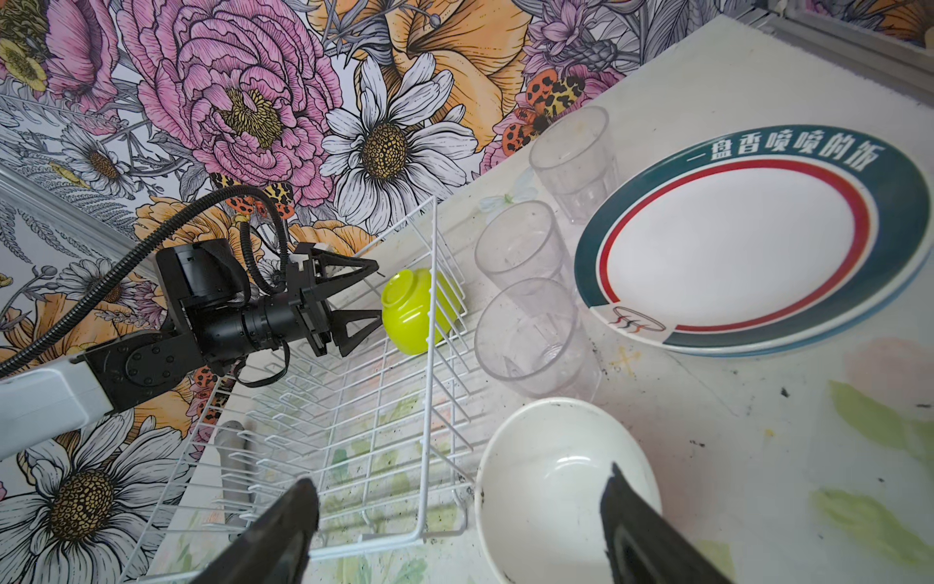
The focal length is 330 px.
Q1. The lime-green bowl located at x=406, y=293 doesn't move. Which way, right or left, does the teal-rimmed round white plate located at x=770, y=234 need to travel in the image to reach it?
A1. Left.

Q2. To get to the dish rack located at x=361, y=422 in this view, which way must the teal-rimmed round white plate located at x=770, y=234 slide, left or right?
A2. Left.

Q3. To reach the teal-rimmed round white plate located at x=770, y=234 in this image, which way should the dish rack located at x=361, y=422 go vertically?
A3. Up.

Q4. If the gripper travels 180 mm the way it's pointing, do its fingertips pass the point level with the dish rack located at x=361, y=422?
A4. No.

